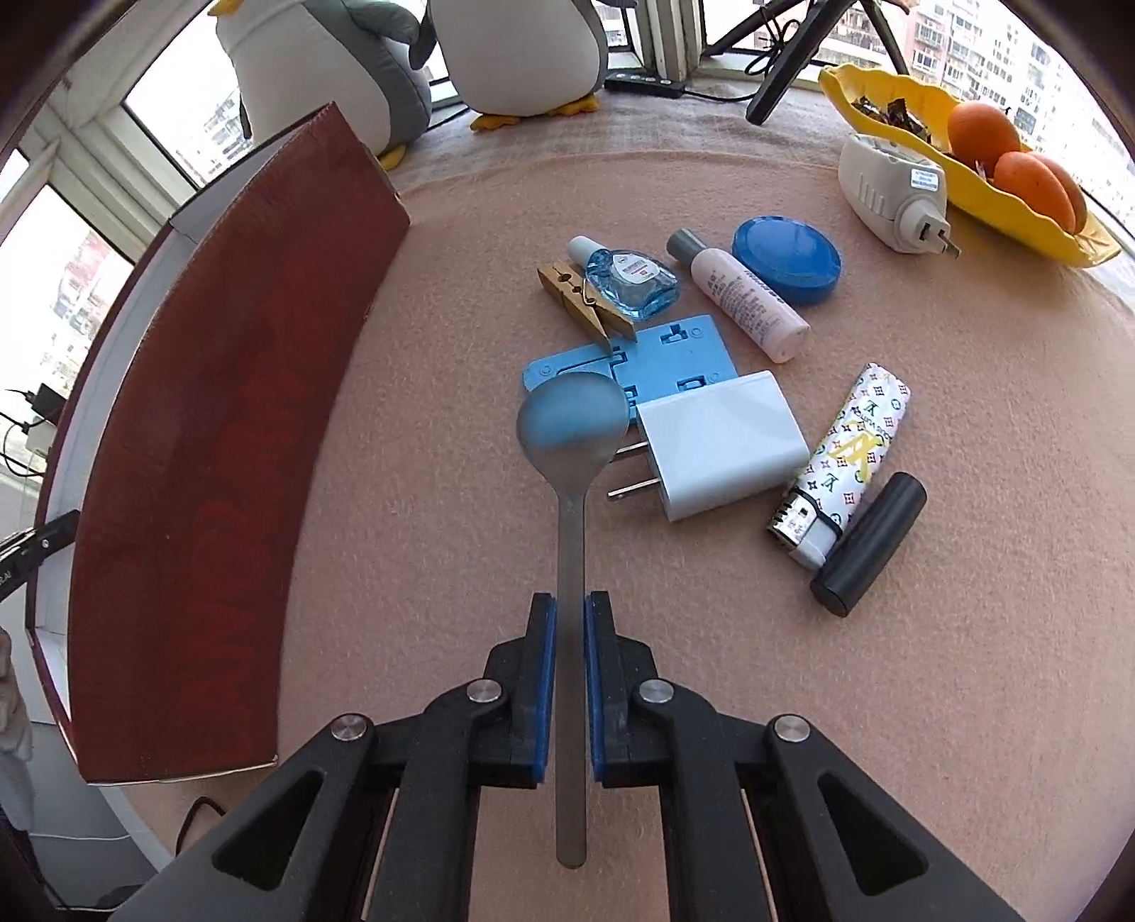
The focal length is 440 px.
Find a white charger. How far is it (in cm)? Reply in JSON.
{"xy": [723, 443], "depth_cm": 12.1}
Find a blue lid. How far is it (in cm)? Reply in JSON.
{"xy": [786, 254], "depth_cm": 15.0}
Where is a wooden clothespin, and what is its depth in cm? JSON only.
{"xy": [593, 312], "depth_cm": 15.3}
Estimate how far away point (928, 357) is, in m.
0.136
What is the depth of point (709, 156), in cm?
19.7
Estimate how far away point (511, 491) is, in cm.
15.5
